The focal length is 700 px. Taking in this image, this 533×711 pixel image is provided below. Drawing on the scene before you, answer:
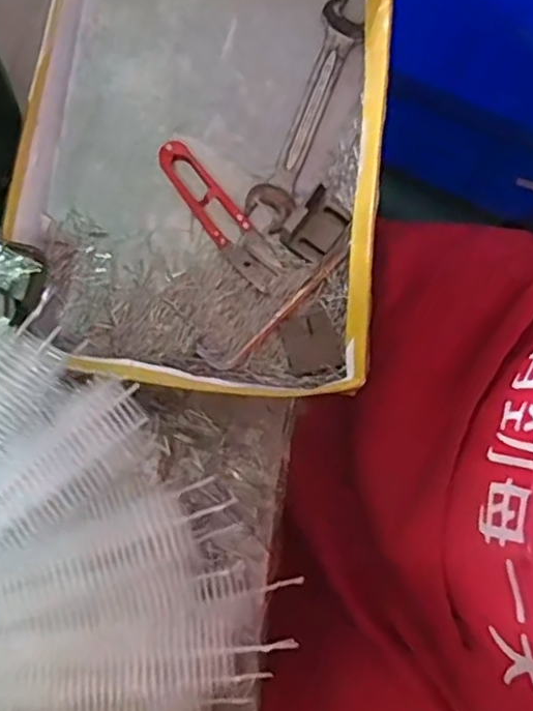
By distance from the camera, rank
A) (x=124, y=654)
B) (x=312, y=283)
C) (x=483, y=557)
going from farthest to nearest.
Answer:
(x=312, y=283)
(x=483, y=557)
(x=124, y=654)

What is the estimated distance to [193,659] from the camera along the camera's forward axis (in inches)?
11.60

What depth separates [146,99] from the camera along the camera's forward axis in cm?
46.0

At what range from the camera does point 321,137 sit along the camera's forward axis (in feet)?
1.52

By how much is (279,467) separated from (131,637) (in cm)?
15.0

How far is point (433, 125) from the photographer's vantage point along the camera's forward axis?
99.7cm

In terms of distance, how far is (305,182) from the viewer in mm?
456

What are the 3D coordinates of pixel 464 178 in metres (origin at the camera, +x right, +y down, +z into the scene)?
(0.308, -0.279, 1.083)

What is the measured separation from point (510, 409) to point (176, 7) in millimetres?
345

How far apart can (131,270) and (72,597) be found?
0.21 meters

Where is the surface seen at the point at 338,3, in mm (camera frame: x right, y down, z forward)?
(49, -241, 468)

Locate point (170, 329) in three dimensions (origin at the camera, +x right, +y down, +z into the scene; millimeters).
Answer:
(-59, -17, 426)

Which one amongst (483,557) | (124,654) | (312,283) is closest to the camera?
(124,654)

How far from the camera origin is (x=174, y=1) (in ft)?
1.55

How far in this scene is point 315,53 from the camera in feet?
1.54

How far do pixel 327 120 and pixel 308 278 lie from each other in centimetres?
11.5

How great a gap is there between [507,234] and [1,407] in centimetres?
41.0

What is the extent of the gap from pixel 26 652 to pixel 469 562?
0.777ft

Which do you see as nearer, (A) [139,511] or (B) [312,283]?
(A) [139,511]

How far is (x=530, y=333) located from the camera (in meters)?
0.44

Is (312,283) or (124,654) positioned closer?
(124,654)

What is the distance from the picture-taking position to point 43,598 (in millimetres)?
303
